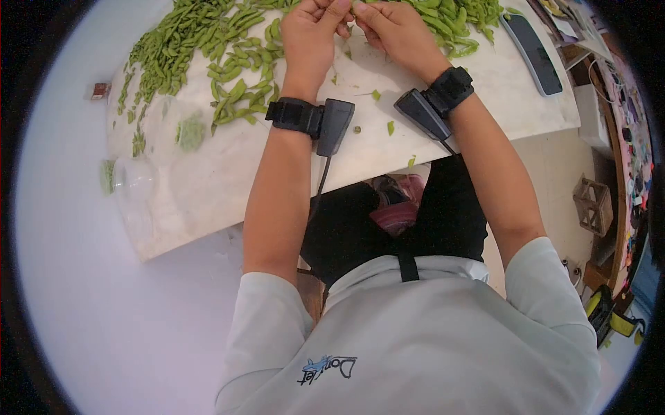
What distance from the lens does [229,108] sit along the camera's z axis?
26.1 centimetres

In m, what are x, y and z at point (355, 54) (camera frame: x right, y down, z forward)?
(0.019, -0.218, 0.223)

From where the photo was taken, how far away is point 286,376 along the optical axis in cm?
16.8

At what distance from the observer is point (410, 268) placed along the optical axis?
1.222ft

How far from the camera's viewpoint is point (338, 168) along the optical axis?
0.279 metres

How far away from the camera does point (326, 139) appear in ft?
0.771

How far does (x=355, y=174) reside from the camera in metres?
0.278

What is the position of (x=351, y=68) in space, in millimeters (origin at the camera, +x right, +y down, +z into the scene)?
(13, -196, 231)

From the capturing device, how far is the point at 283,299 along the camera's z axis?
0.738ft

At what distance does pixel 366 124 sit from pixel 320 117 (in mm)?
63

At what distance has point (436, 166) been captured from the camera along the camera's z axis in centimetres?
48.4

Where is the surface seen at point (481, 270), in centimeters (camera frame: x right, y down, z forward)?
(29.4, 11.2, 36.6)

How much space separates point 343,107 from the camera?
0.716ft
